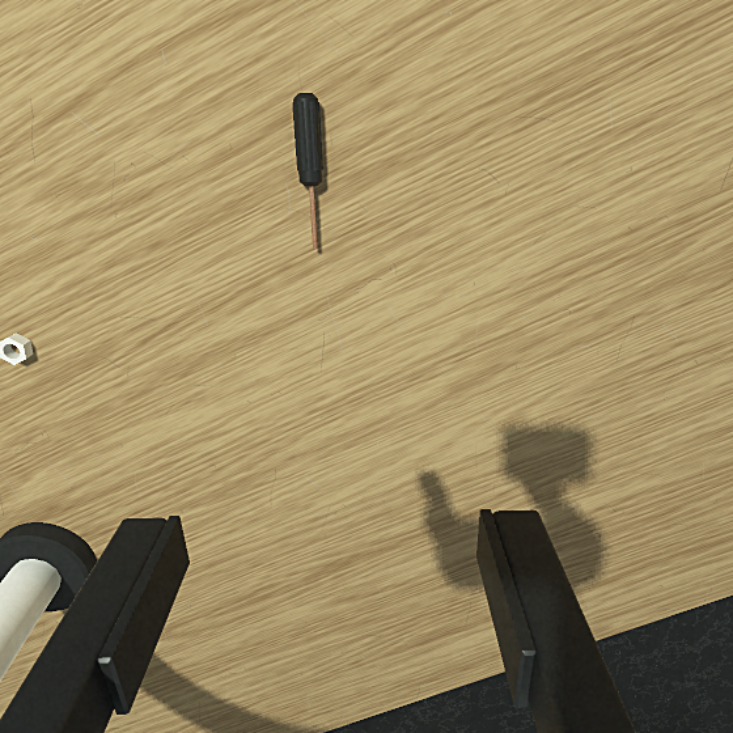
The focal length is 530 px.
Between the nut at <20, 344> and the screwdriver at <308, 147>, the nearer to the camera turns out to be the screwdriver.
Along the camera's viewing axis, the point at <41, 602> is 0.445 m out.
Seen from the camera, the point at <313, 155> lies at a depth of 0.344 m.
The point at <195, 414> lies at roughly 0.435 m from the camera.
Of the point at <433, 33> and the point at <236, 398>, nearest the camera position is the point at <433, 33>.
